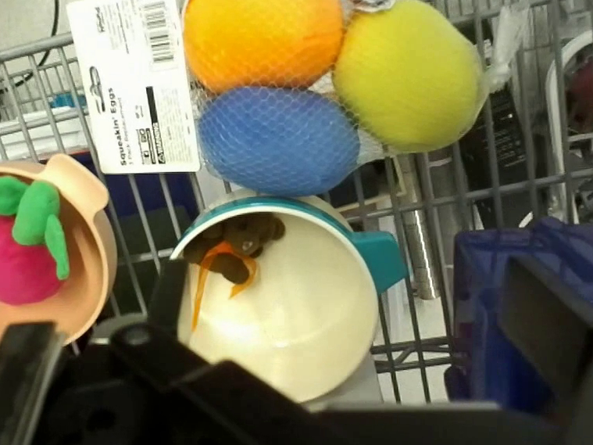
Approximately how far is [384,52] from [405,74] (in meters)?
0.015

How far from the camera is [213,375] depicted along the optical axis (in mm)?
94

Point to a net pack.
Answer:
(262, 24)

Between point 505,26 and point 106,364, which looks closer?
point 106,364

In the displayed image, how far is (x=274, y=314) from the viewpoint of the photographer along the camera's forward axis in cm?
37.8

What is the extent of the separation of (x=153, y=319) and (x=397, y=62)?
0.205m

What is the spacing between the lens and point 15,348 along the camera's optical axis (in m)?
0.103

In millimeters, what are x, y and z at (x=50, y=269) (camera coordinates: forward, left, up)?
(335, 149, -28)

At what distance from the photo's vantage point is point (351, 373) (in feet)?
1.086

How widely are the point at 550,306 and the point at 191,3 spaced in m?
0.232

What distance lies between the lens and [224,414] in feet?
0.280

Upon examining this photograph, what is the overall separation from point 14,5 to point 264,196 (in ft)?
3.068

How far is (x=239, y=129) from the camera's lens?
293mm

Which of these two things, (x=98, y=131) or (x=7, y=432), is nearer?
(x=7, y=432)

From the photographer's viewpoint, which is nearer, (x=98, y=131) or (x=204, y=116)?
(x=204, y=116)

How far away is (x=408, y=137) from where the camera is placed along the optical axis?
30.3 centimetres

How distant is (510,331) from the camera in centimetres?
16.2

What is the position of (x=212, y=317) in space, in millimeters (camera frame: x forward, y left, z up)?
(376, 56, -63)
